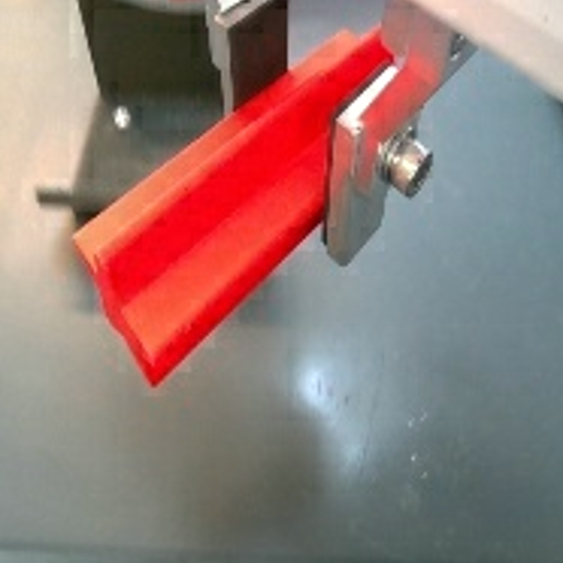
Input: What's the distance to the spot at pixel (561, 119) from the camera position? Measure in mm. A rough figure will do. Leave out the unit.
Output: 335
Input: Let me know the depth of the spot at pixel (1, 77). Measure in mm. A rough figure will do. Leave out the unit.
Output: 326
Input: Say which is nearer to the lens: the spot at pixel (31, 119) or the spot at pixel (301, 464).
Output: spot at pixel (301, 464)
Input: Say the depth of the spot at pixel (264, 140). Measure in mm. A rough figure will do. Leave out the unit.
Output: 134
